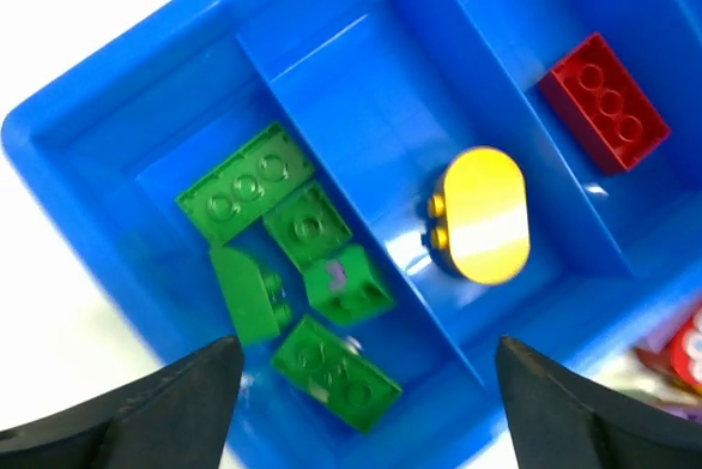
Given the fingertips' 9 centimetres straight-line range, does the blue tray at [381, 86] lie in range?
no
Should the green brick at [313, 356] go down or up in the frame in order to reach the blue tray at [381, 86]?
up
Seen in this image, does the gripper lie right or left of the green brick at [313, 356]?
right
